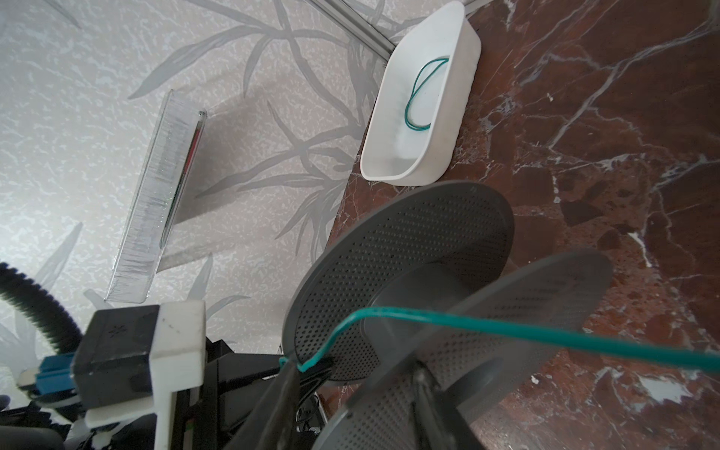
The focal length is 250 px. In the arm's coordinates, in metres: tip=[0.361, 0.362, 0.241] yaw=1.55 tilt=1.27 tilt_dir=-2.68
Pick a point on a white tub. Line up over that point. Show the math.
White tub: at (406, 156)
Where the gripper would land: (581, 378)
Offset right in the picture ≈ -0.126 m
Offset up in the picture ≈ 0.330 m
Picture right, in the arm's axes = (cos(yaw), sin(yaw)) = (cos(1.55), sin(1.55)) = (0.021, 1.000)
Picture up, in the arm's axes = (-sin(yaw), cos(yaw)) = (-1.000, 0.021)
Move = offset right * picture right + offset up * picture up = -0.126 * (0.021, 1.000) + 0.330 * (-1.000, 0.021) = (-0.333, -0.119) m
Goal = tip + move = (0.361, 0.362) + (-0.333, -0.119) = (0.028, 0.243) m
Distance to move = sqrt((-0.333)^2 + (-0.119)^2) = 0.354 m
Lined up before the move (within 0.02 m)? 0.354 >= 0.02, so no
